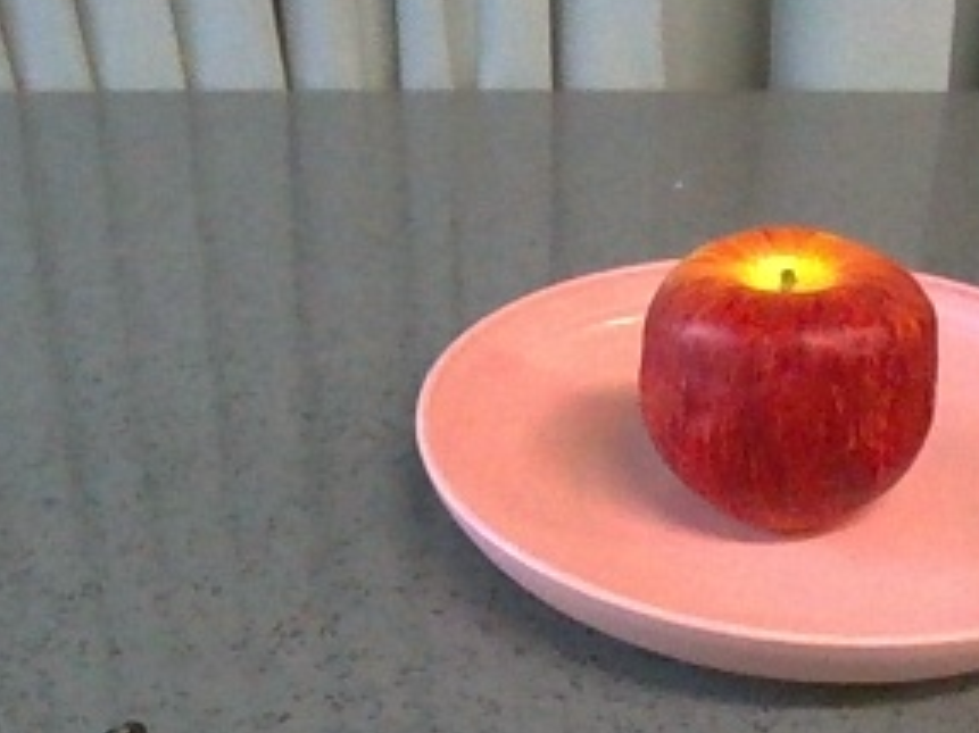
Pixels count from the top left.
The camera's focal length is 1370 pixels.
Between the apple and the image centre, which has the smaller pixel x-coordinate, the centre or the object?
the centre

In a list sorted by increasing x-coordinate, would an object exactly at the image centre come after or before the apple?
before

